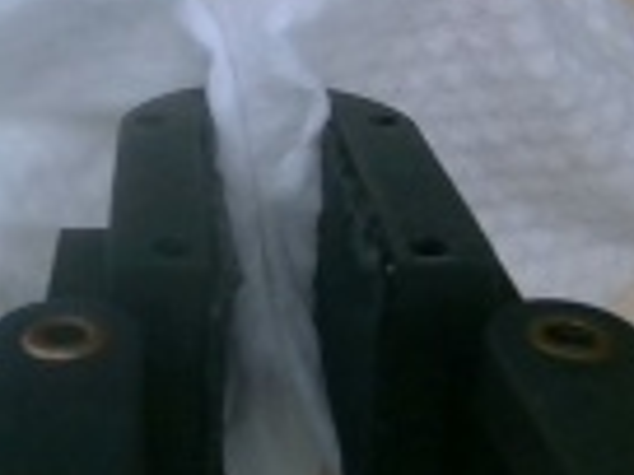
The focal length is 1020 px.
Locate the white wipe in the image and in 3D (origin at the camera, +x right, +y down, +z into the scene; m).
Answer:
(109,25), at (-0.021, -0.022, 0.101)

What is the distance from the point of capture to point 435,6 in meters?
0.107

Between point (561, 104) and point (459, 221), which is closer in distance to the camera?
point (459, 221)

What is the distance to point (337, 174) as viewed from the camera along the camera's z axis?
0.295ft

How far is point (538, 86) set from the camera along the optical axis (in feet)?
0.348

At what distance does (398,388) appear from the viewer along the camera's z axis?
0.077 meters

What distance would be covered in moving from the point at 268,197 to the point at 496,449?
0.114 feet

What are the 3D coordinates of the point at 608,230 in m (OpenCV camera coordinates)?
(0.029, -0.001, 0.108)

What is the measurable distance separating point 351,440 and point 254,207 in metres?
0.024

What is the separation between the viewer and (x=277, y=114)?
0.328 feet

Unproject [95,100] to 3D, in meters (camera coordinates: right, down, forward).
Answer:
(-0.022, -0.014, 0.100)

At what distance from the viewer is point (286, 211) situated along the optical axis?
0.096 m

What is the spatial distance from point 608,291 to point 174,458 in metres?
0.050

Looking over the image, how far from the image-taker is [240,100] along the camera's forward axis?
10.0 centimetres

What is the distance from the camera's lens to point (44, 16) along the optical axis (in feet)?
0.327

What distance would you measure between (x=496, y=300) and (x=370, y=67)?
39 mm
